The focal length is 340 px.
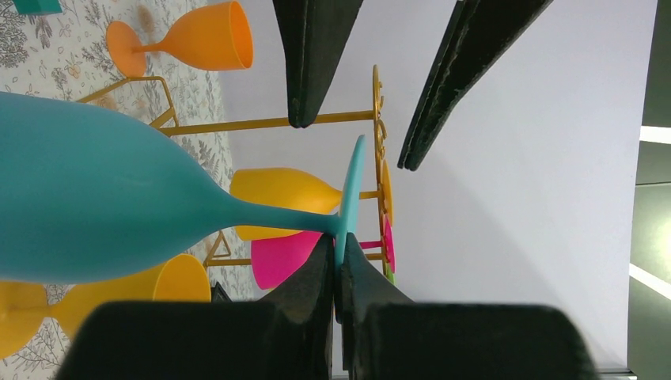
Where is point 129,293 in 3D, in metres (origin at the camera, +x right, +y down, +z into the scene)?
(-0.148, 0.070, 0.239)

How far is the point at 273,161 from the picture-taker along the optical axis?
80.7 centimetres

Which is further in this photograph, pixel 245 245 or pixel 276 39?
pixel 245 245

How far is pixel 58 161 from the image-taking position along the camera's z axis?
0.327 feet

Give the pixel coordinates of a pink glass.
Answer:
[289,257]

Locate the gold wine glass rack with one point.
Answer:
(268, 123)

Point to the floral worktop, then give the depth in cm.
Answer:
(47, 55), 34.9 cm

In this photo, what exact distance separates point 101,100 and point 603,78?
911mm

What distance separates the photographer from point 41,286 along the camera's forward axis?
0.330m

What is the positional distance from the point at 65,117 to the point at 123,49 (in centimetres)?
43.4

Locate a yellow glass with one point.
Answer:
(277, 194)

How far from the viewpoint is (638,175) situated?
0.814m

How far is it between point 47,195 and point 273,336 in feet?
0.330

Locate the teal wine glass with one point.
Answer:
[95,206]

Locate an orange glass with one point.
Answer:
[198, 39]

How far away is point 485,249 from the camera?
82.8 cm

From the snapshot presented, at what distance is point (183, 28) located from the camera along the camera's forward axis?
0.424 metres

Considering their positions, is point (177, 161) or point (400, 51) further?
point (400, 51)

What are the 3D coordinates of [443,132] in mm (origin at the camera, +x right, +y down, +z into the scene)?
(234, -137, 765)

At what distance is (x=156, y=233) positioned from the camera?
0.372ft

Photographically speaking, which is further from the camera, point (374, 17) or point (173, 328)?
point (374, 17)

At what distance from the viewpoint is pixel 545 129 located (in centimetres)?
74.9

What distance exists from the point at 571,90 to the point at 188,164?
0.843m
